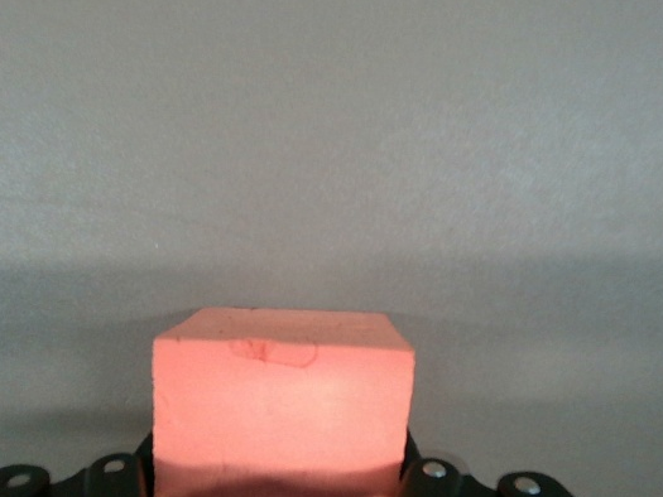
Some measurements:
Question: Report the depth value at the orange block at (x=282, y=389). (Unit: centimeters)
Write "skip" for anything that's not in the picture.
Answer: 11.5 cm

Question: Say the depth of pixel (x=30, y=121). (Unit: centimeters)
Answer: 15.7 cm

